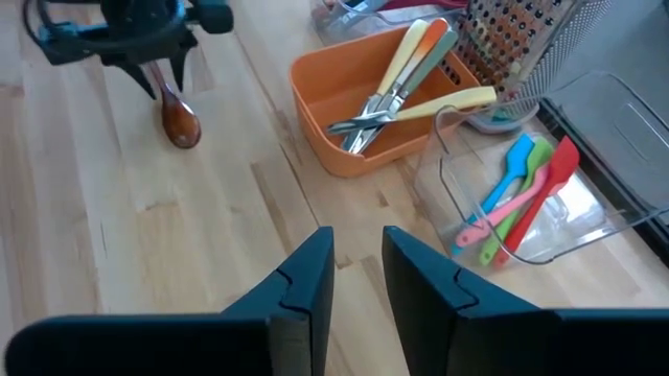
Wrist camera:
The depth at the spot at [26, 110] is 407 mm.
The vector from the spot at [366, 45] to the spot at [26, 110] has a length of 417 mm.
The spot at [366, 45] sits 417 mm from the camera.
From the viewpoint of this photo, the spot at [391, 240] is 96 mm away.
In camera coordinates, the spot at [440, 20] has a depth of 419 mm.
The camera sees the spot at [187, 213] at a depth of 370 mm.
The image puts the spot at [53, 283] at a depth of 324 mm.
